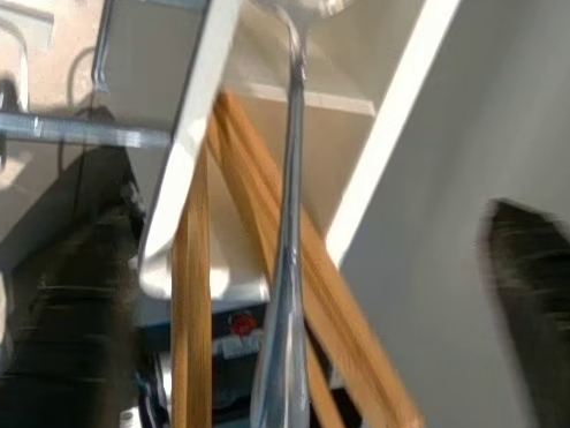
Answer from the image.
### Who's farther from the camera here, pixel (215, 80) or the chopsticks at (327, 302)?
The chopsticks at (327, 302).

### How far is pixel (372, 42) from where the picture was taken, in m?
0.256 m.

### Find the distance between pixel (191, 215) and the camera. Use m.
0.256 m.

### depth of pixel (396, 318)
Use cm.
29.0 cm.

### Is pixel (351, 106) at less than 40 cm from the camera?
Yes.

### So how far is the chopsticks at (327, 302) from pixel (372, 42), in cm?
9.3 cm.

